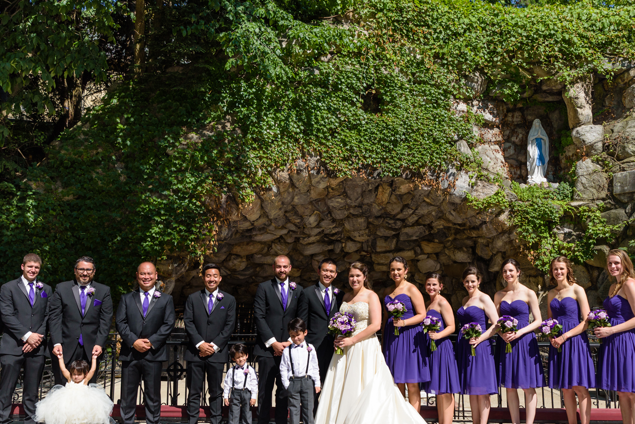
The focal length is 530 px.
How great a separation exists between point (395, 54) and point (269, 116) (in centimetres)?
289

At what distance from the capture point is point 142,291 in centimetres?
568

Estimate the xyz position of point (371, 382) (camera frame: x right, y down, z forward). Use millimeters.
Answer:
(535, 1686, 5221)

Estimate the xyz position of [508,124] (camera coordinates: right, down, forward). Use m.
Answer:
(4.32, -1.98, 12.11)

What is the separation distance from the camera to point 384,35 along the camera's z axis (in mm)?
10598

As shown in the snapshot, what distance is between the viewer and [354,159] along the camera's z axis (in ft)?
33.5

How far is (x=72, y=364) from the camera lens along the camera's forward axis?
17.7 ft

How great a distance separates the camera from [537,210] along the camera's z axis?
11065 mm

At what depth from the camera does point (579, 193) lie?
11.3 meters

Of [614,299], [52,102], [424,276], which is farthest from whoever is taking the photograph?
[424,276]

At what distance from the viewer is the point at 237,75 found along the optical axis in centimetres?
973

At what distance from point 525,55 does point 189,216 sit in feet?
24.8

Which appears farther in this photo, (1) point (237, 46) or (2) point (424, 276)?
(2) point (424, 276)

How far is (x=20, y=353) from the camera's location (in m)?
5.50

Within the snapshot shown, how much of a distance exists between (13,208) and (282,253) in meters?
5.43

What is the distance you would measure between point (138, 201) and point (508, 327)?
6745 mm

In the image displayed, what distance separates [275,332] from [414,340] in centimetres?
149

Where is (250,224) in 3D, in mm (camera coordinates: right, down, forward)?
(-1328, 261, 10641)

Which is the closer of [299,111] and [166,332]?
[166,332]

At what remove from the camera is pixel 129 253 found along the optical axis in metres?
9.73

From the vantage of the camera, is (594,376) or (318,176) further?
(318,176)

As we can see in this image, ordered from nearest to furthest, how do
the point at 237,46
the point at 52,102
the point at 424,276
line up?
1. the point at 237,46
2. the point at 52,102
3. the point at 424,276

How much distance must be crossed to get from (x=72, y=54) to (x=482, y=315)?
702 centimetres
